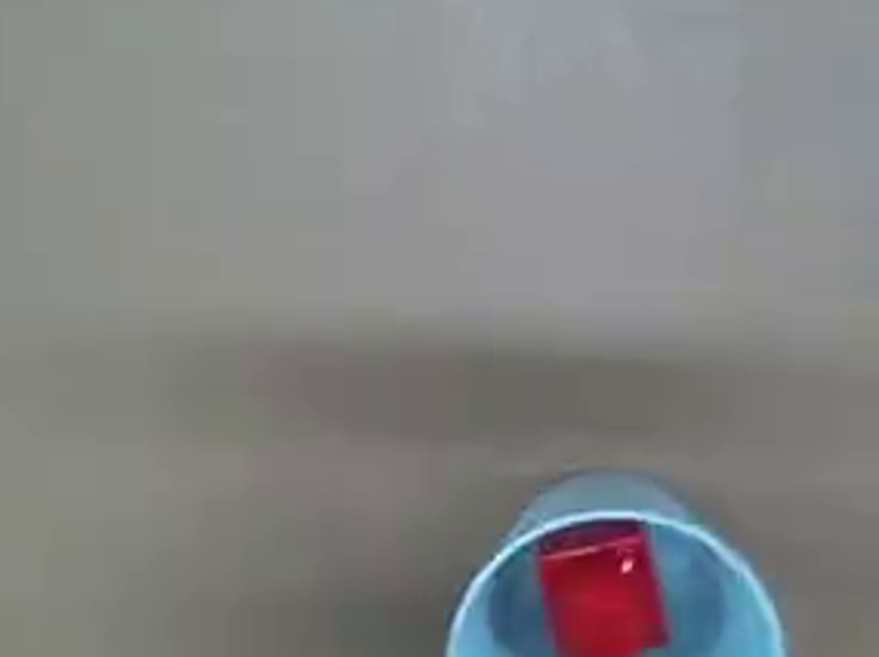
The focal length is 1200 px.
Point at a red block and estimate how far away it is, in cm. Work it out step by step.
Position in the image: (599, 584)
Edges: (548, 606), (657, 584)
Apparent size = √((657 - 548)² + (606 - 584)²) = 111 px
Physical size ≈ 2.8 cm
Depth = focal length · physical size / apparent size = 1200 · 2.8 / 111 = 30.3 cm
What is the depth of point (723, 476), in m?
0.348
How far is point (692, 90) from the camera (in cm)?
32.9
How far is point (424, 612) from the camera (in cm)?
35.5
